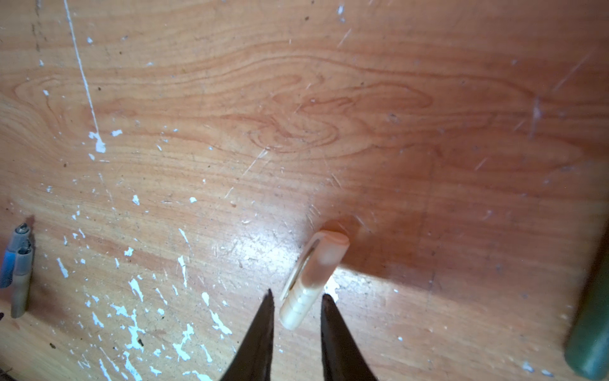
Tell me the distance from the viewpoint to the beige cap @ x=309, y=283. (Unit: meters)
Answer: 0.094 metres.
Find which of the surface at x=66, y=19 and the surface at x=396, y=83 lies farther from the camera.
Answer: The surface at x=66, y=19.
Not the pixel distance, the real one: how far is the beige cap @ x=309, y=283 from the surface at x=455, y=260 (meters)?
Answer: 0.064 metres.
